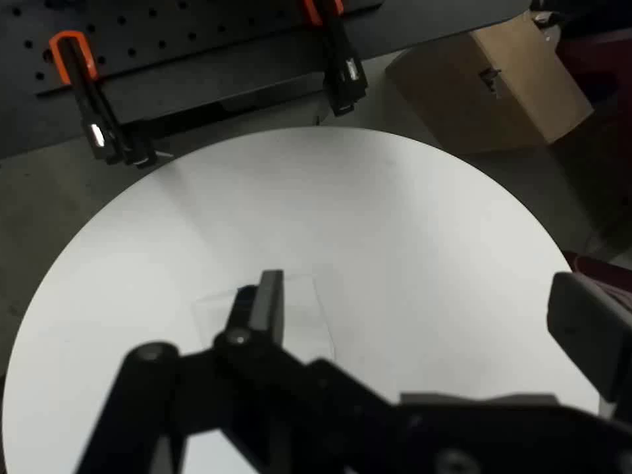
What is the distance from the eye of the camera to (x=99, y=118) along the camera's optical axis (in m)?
0.418

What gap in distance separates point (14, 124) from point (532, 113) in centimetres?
89.9

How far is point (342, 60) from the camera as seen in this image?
44.6cm

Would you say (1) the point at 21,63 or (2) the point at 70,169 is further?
(2) the point at 70,169

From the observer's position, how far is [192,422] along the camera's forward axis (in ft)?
0.364

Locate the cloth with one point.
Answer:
(306,318)

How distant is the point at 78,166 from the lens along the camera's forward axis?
155.8cm

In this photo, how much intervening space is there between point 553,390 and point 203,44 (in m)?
0.717

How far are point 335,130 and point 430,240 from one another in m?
0.217

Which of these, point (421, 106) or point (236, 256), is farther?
point (421, 106)

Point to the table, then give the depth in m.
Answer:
(376, 198), 0.717 m

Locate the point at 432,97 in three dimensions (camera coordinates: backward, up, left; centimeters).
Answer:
(-132.2, 38.4, -32.1)

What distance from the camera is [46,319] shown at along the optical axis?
2.278 feet

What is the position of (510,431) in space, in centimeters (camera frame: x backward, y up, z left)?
(-8.9, -3.6, -3.6)

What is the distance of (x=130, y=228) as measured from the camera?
2.265 ft

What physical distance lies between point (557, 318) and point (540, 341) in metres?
0.674

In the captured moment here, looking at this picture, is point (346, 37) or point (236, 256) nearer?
point (346, 37)

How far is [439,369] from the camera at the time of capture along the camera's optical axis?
74.5cm

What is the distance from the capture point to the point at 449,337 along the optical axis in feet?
2.431
